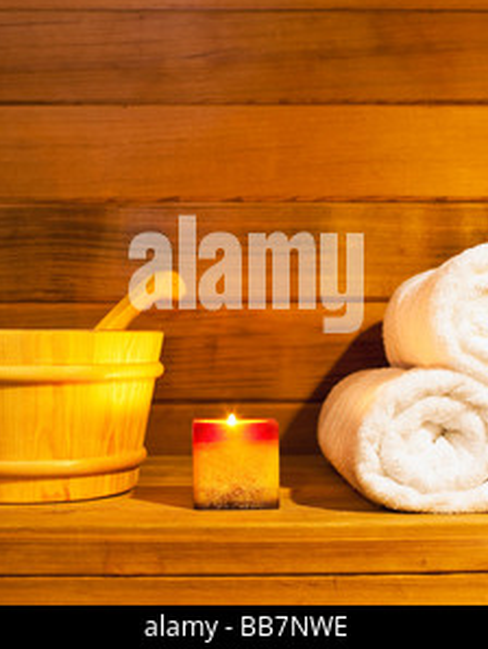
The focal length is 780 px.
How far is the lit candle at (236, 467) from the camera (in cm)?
74.5
